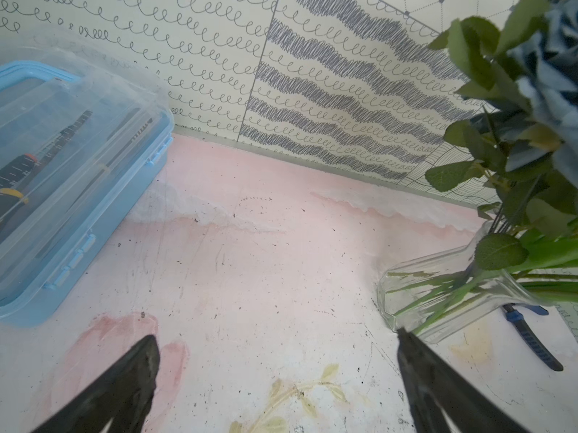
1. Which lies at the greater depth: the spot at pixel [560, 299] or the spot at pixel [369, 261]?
the spot at pixel [369, 261]
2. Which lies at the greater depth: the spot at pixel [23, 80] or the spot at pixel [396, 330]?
the spot at pixel [396, 330]
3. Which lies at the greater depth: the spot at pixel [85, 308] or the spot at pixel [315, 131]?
the spot at pixel [315, 131]
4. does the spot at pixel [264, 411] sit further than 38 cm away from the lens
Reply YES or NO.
NO
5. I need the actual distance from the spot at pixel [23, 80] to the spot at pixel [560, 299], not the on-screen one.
~53.0 cm
